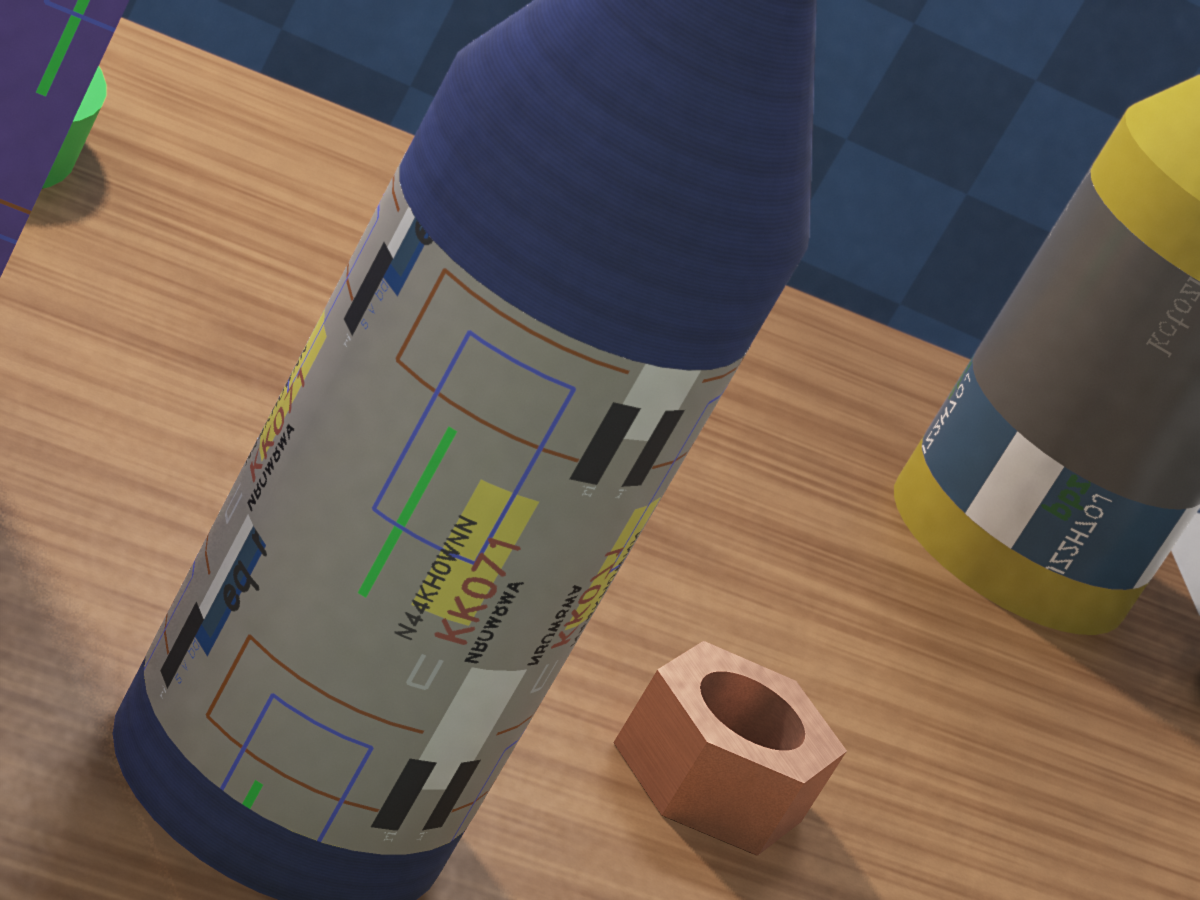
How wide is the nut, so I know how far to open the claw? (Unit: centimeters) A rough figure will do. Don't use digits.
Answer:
four centimetres
